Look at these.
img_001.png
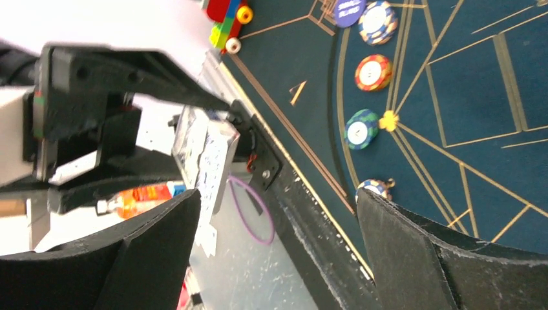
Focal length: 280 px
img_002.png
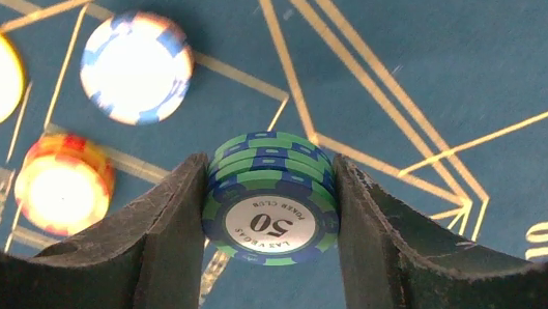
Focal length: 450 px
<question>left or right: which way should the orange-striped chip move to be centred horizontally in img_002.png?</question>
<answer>right</answer>
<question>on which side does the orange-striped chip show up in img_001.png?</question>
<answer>right</answer>
